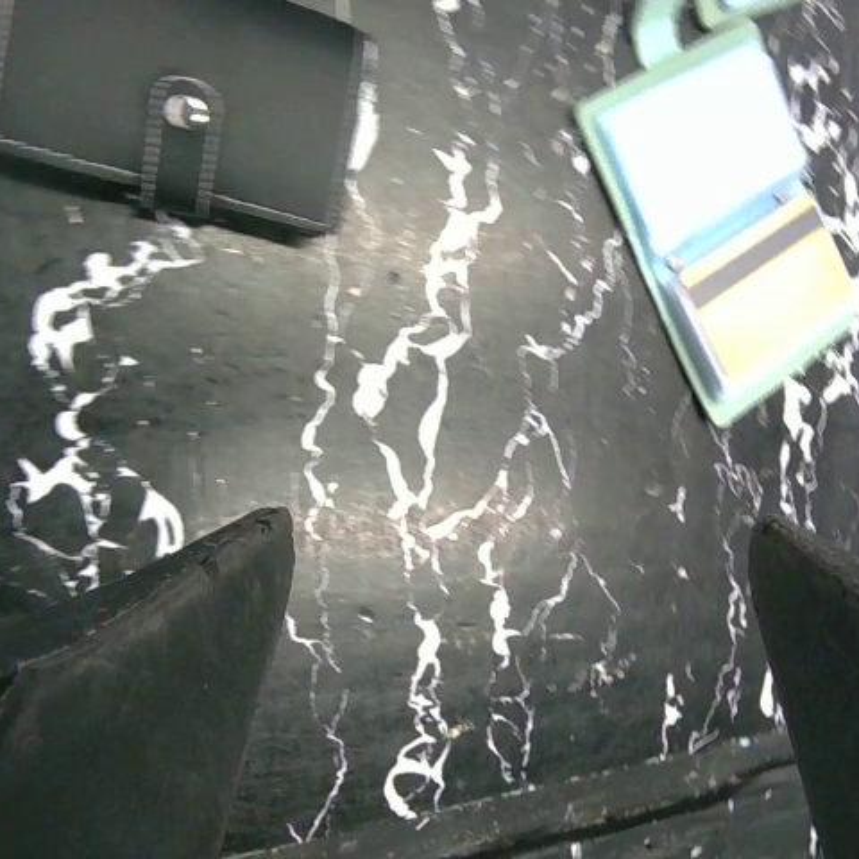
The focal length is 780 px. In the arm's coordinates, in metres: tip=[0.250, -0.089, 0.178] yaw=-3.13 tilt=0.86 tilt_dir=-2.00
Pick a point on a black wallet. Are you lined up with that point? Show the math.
Black wallet: at (183, 99)
Spot straight below the gripper: (328, 435)
Error right in the image ≈ -0.049 m
Error up in the image ≈ 0.108 m
Image right, in the arm's axes = (cos(yaw), sin(yaw)) = (cos(-3.13), sin(-3.13)) = (-1.000, -0.012)
Image up, in the arm's axes = (-sin(yaw), cos(yaw)) = (0.012, -1.000)
Move = error right × image right + error up × image up = -0.049 × (-1.000, -0.012) + 0.108 × (0.012, -1.000) = (0.050, -0.107) m
New position = tip + move = (0.250, -0.089) + (0.050, -0.107) = (0.300, -0.196) m
Length of the move = √(0.050² + (-0.107)²) = 0.118 m
Lined up (within 0.02 m)? 0.118 ≥ 0.02, so no
